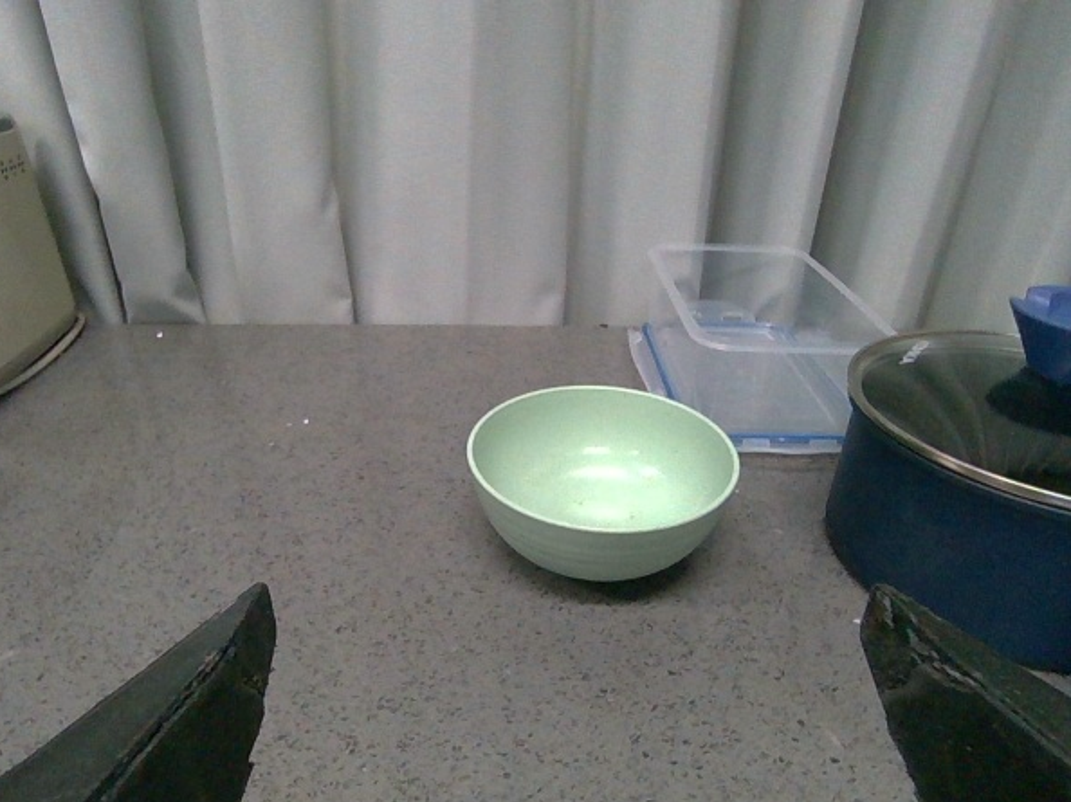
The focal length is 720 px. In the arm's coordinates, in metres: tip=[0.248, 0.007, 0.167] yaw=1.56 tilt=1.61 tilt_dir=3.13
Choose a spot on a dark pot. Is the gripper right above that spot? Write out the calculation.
Dark pot: at (954, 489)
Spot straight below the gripper: below the image
Gap right in the image ≈ 0.183 m
Gap up in the image ≈ 0.178 m
Image right, in the arm's axes = (cos(yaw), sin(yaw)) = (cos(1.56), sin(1.56)) = (0.011, 1.000)
Image up, in the arm's axes = (-sin(yaw), cos(yaw)) = (-1.000, 0.011)
Move = gap right × image right + gap up × image up = 0.183 × (0.011, 1.000) + 0.178 × (-1.000, 0.011) = (-0.176, 0.185) m
Target = tip + move = (0.248, 0.007) + (-0.176, 0.185) = (0.072, 0.192) m
Distance to move = √((-0.176)² + 0.185²) = 0.255 m
Lined up (within 0.02 m)? 0.255 ≥ 0.02, so no
